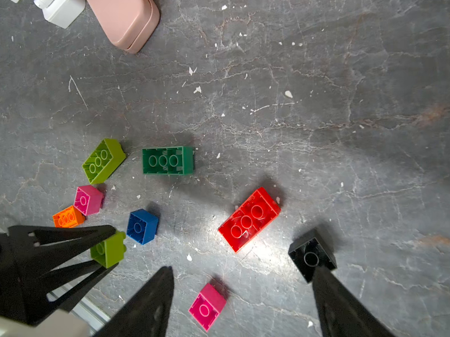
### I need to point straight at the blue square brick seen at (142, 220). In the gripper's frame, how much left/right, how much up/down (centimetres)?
Left 14.3 centimetres, down 9.2 centimetres

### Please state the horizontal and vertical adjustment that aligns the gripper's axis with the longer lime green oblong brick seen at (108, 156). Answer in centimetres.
Left 19.9 centimetres, down 2.4 centimetres

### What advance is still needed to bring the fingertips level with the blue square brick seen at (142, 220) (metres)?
~0.141 metres

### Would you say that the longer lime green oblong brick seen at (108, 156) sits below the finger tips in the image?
No

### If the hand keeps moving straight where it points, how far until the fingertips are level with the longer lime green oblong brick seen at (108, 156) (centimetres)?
~18.8 centimetres

